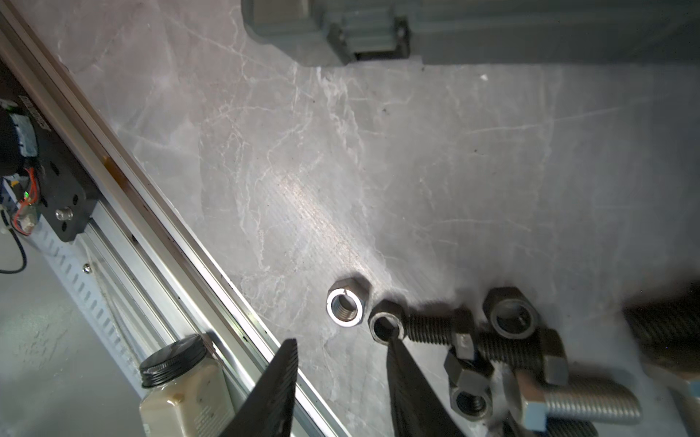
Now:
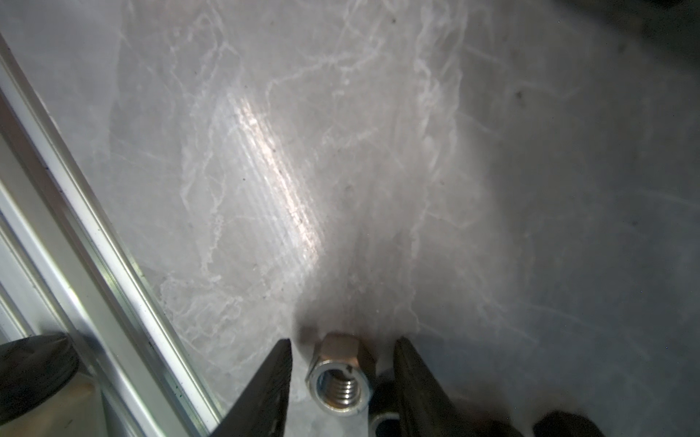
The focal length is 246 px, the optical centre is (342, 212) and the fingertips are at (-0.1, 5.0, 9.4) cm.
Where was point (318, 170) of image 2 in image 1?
[301, 187]
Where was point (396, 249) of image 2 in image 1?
[355, 215]
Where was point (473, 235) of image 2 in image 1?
[392, 191]
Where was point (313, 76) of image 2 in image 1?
[286, 141]
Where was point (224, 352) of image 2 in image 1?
[282, 315]
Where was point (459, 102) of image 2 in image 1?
[357, 125]
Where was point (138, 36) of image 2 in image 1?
[206, 154]
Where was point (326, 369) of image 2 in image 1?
[334, 295]
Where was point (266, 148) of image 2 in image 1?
[274, 185]
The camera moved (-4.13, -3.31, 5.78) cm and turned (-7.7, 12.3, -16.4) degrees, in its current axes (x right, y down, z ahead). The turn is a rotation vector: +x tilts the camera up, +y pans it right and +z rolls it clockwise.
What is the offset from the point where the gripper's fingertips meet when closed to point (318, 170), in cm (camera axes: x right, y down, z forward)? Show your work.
Same point in image 1: (301, 187)
Lens distortion: small
With the camera's turn undone = (301, 187) rotated by (7.7, -12.3, 16.4) degrees = (257, 131)
Shift in x = 257 - 318 = -61 px
Pixels from centre = 257 - 342 = -85 px
Depth = (focal length * move right - pixels from centre * move ahead) / shift = (246 * (-4.13) - (-85) * 5.78) / (-61) = (-1015.98 - (-491.3)) / (-61) = -524.68 / (-61) = 8.6 cm
Right of the camera = (x - centre x) * depth / focal length = (318 - 342) * 8.6 / 246 = -0.8 cm
Down from the camera = (y - centre y) * depth / focal length = (170 - 212) * 8.6 / 246 = -1.5 cm
Offset = (right, down, depth) - fingertips = (-0.8, -1.5, 8.6) - (-0.1, 5.0, 9.4) = (-0.7, -6.5, -0.8) cm
Is that point where the fingertips would close? no
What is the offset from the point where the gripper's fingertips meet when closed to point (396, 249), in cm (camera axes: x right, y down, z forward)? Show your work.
Same point in image 1: (355, 215)
Lens distortion: small
With the camera's turn undone = (355, 215) rotated by (7.7, -12.3, 16.4) degrees = (306, 178)
Shift in x = 306 - 396 = -90 px
Pixels from centre = 306 - 342 = -36 px
Depth = (focal length * move right - pixels from centre * move ahead) / shift = (246 * (-4.13) - (-36) * 5.78) / (-90) = (-1015.98 - (-208.08)) / (-90) = -807.9 / (-90) = 9.0 cm
Right of the camera = (x - centre x) * depth / focal length = (396 - 342) * 9.0 / 246 = 2.0 cm
Down from the camera = (y - centre y) * depth / focal length = (249 - 212) * 9.0 / 246 = 1.4 cm
Offset = (right, down, depth) - fingertips = (2.0, 1.4, 9.0) - (-0.1, 5.0, 9.4) = (2.1, -3.6, -0.4) cm
Is that point where the fingertips would close? no
